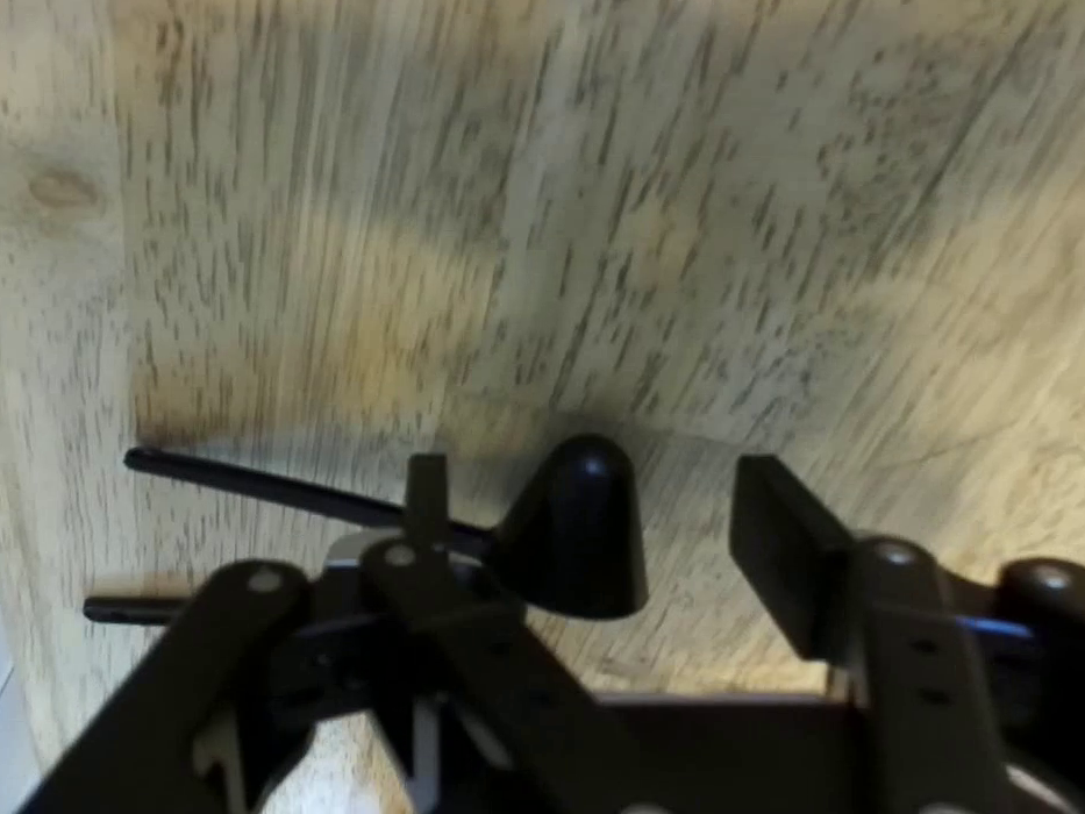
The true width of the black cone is 3 centimetres.
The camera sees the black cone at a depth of 17 centimetres.
